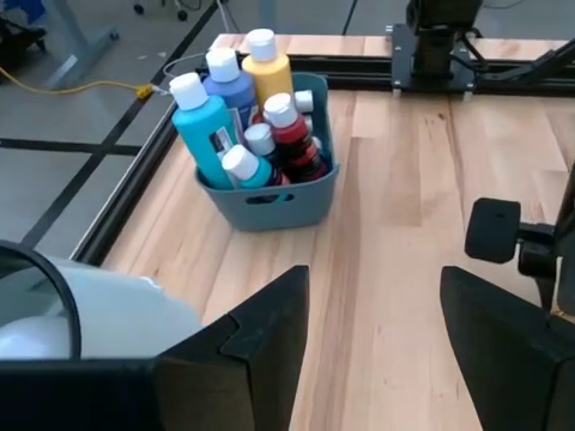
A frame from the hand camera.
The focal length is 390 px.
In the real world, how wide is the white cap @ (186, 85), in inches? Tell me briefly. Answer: A gripper closing on the white cap @ (186, 85) needs an opening of about 1.0 in.
